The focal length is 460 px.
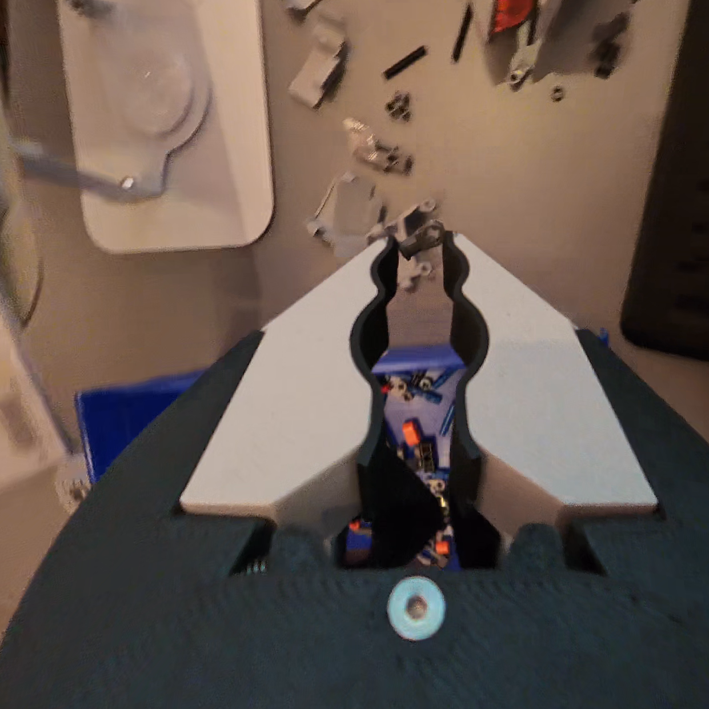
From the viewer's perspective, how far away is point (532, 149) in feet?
0.83

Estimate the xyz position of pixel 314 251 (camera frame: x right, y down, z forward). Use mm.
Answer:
(-26, -75, 326)

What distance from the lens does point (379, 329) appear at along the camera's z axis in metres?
0.11

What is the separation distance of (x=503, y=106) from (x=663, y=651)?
28.3 centimetres

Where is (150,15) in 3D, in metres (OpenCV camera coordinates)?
(-0.145, -0.247, 0.325)

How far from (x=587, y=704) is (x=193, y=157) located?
1.219 ft

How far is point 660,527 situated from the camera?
5.9 centimetres

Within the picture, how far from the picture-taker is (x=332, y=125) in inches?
11.76

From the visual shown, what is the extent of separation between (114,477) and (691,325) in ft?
0.89

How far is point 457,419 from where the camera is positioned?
76 millimetres

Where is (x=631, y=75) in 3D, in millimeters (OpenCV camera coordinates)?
(159, -159, 223)

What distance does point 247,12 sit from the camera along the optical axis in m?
0.30

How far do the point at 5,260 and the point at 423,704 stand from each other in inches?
8.77

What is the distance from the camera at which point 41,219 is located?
0.41 metres

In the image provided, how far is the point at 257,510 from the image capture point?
2.71 inches

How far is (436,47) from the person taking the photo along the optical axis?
10.23 inches
